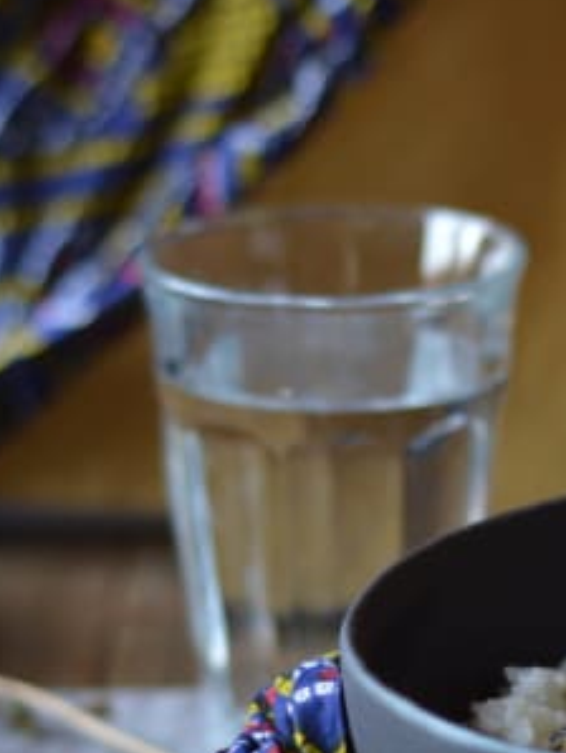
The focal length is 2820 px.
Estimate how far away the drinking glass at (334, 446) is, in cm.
59.0
